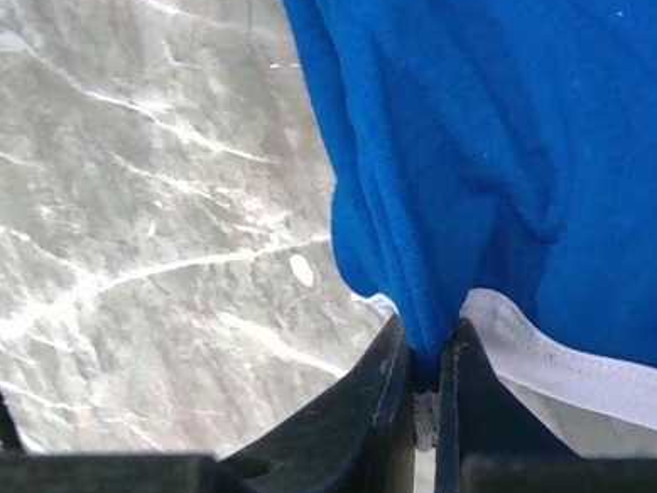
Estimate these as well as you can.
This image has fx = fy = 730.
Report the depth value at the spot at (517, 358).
roughly 16.2 cm
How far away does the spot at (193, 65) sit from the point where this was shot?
roughly 18.4 cm
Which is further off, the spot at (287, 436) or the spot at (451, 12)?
the spot at (451, 12)
